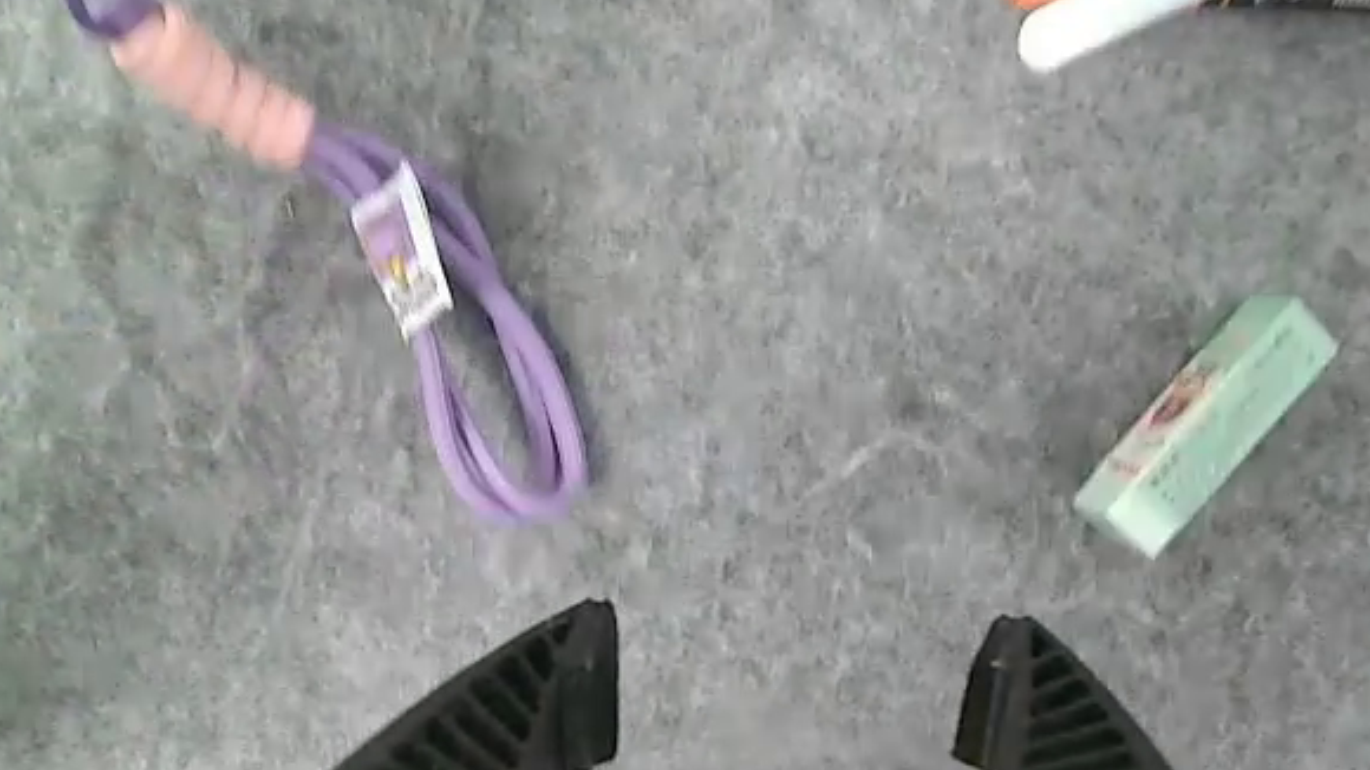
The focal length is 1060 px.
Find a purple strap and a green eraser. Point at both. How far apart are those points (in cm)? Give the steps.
Purple strap: pixel (480, 383), depth ~ 24.4 cm
Green eraser: pixel (1208, 421), depth ~ 22.5 cm
Gap across the image ~ 15.8 cm
Depth gap = 24.4 - 22.5 = 1.9 cm
Distance = sqrt(gap across the image**2 + depth gap**2) = sqrt(15.8**2 + 1.9**2) = 15.9 cm
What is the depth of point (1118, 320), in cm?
24.0
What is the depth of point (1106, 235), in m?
0.239
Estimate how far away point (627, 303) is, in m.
0.242
